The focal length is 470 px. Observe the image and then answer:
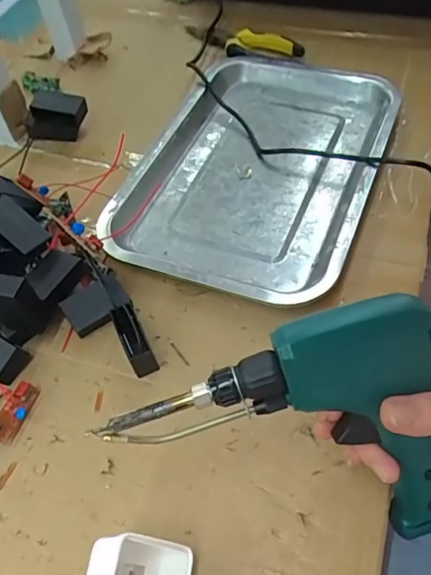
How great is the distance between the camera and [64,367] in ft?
1.18

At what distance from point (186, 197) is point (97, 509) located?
0.28 metres

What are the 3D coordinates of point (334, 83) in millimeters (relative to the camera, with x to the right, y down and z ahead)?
(131, -220, 526)

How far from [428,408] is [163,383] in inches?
7.32

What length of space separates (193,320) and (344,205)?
0.554 feet

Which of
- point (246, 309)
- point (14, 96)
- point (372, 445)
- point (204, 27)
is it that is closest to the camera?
point (372, 445)

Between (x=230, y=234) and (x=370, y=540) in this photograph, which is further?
(x=230, y=234)

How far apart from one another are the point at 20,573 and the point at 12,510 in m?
0.04

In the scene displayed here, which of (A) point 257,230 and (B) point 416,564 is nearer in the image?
(B) point 416,564

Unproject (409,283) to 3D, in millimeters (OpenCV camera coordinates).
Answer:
(158, -3, 377)

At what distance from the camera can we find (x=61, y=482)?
1.010 feet

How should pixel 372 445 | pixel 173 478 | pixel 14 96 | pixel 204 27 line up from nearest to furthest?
pixel 372 445, pixel 173 478, pixel 14 96, pixel 204 27

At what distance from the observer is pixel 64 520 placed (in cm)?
29.4

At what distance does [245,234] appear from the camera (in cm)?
41.6

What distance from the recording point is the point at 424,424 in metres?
0.23

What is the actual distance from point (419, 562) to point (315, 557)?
0.11 m

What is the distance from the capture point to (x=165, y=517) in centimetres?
28.9

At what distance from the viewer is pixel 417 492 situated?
0.27 meters

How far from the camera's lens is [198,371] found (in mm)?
346

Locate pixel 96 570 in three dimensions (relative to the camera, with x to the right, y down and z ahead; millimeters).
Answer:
(-60, 142, 229)

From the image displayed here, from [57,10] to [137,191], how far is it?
274 millimetres

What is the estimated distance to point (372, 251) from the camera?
394 millimetres

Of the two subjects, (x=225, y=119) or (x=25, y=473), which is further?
(x=225, y=119)
